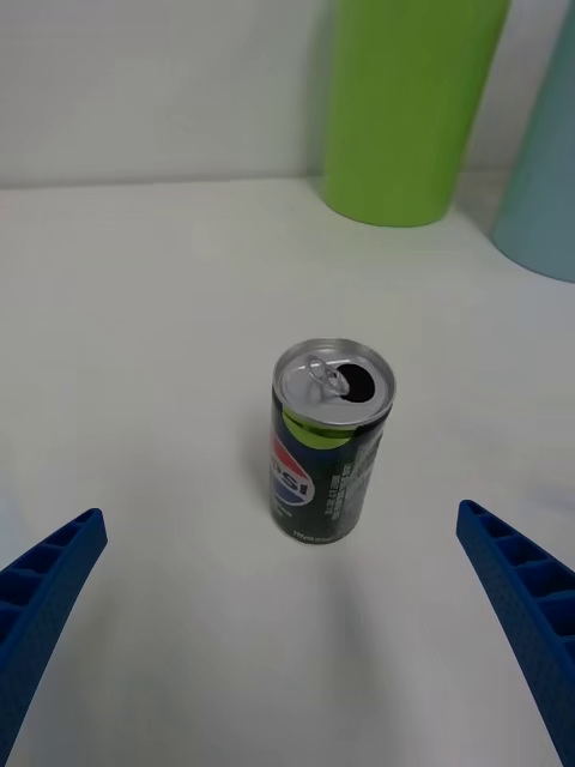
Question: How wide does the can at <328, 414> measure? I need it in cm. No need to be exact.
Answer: 5 centimeters

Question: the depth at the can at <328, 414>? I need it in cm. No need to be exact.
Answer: 19 centimeters

